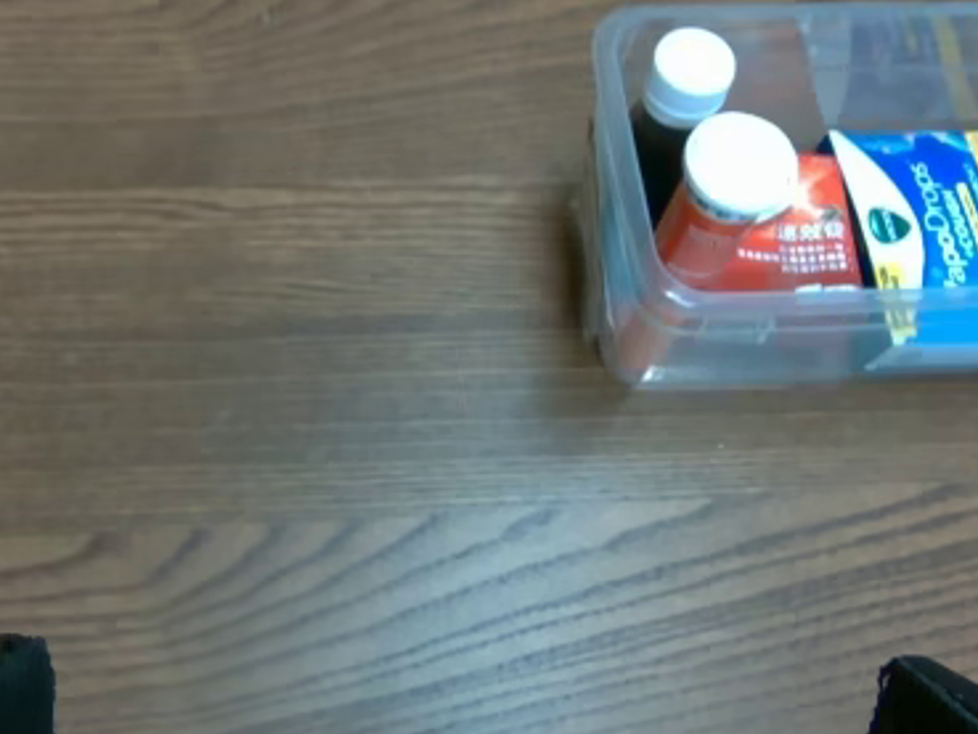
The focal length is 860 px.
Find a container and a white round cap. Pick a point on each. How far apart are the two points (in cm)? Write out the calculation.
Container: at (942, 64), depth ≈ 37.0 cm
White round cap: at (695, 64), depth ≈ 30.1 cm
Difference across the image ≈ 12.9 cm
Depth difference = 37.0 − 30.1 = 6.9 cm
Distance = √(difference across the image² + depth difference²) = √(12.9² + 6.9²) = 14.6 cm
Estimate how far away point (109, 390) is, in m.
0.359
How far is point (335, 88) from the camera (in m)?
0.427
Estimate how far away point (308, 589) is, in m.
0.335
